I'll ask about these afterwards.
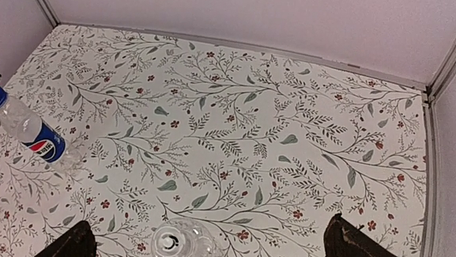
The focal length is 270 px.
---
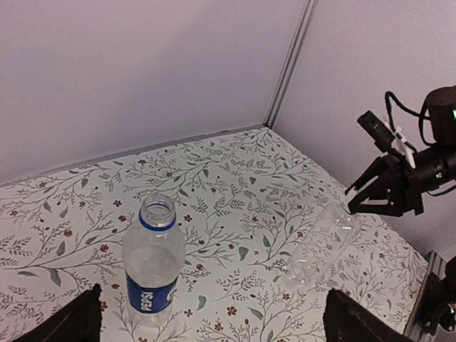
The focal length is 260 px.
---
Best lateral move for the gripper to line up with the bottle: left.
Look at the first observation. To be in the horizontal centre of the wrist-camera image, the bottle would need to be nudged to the right.
